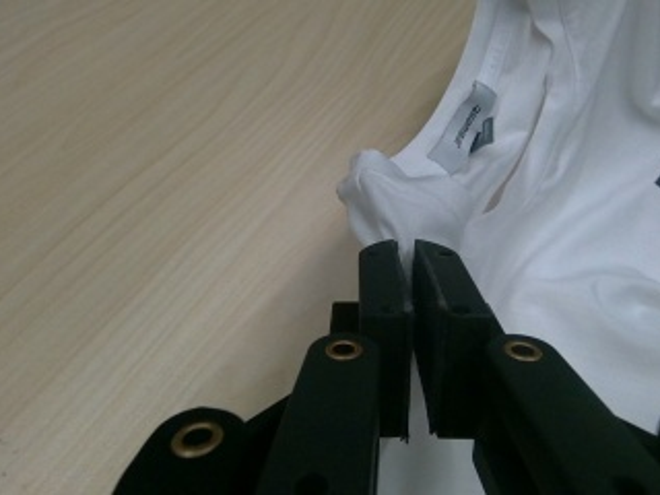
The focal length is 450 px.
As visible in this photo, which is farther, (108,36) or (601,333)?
(108,36)

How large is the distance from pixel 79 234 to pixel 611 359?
0.861 feet

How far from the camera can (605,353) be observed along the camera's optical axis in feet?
0.611

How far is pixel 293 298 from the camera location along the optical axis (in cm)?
21.6

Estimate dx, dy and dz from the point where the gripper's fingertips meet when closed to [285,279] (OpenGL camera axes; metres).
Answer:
(-0.040, -0.009, -0.110)

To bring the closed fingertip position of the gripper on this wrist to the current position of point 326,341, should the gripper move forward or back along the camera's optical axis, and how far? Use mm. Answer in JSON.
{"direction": "back", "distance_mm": 37}

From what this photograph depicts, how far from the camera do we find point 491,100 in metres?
0.184

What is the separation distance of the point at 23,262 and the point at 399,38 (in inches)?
10.83

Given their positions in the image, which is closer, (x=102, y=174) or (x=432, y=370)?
(x=432, y=370)

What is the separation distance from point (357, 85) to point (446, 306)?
0.249 meters

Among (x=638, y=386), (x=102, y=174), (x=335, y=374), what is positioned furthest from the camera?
(x=102, y=174)

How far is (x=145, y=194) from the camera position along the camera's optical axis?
0.251 metres

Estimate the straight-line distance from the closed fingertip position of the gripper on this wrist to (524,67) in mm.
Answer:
125

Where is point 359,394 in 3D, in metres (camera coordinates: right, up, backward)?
(0.004, -0.020, -0.062)

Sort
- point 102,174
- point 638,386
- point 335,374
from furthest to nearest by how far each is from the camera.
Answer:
point 102,174 > point 638,386 > point 335,374

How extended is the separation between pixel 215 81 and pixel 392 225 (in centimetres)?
22.6

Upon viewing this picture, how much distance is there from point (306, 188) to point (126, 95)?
14.1 cm

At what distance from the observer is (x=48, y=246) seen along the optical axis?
0.770 ft

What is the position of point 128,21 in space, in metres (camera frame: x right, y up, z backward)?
(-0.149, 0.168, -0.340)

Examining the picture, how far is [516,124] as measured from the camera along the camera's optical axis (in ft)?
0.610

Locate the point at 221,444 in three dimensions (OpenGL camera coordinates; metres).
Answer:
(-0.014, -0.025, -0.058)

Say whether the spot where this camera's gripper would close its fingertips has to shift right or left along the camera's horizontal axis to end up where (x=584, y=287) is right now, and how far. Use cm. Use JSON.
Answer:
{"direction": "right", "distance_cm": 10.1}

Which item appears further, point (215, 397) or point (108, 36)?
point (108, 36)

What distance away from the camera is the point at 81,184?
25.6cm

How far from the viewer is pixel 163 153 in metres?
0.267

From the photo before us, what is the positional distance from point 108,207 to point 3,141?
8.8 centimetres

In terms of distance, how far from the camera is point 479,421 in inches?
3.04
